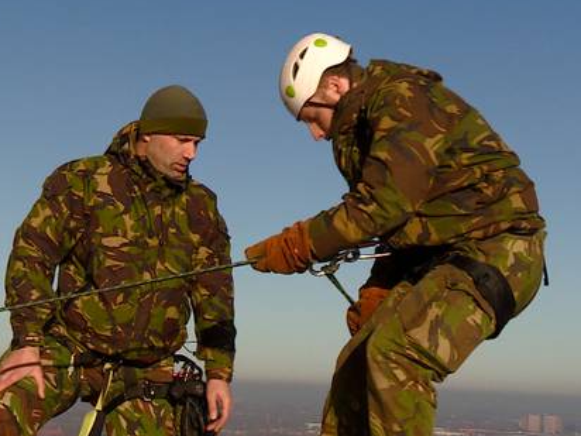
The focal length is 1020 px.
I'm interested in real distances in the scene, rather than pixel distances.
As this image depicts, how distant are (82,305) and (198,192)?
45.5 inches

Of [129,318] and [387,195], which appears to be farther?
[129,318]

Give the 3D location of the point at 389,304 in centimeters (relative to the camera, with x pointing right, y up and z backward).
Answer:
(46, -40, -480)

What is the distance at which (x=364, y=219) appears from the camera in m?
4.59

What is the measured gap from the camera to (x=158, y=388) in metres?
6.56

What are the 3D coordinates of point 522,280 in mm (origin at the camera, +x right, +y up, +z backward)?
(1081, -291, -4834)

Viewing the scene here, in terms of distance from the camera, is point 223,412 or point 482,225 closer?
point 482,225

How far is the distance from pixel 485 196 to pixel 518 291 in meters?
0.47

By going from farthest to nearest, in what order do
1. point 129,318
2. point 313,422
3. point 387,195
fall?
point 129,318
point 313,422
point 387,195

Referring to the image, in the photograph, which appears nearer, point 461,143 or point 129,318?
point 461,143

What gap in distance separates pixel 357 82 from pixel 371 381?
4.75ft

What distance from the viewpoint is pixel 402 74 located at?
494 cm

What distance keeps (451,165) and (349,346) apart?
110 centimetres

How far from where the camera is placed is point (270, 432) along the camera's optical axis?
126 feet

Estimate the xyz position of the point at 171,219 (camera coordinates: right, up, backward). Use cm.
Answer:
(-78, -1, -664)

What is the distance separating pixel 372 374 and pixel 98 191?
2609 millimetres

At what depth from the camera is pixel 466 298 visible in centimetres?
468

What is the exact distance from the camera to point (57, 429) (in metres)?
9.29

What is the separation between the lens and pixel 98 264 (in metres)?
6.38

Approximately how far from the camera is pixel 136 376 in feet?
21.3

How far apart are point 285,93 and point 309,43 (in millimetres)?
277

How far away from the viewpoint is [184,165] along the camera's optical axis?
6.65 metres

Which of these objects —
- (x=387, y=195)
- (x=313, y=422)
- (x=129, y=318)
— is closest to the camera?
(x=387, y=195)
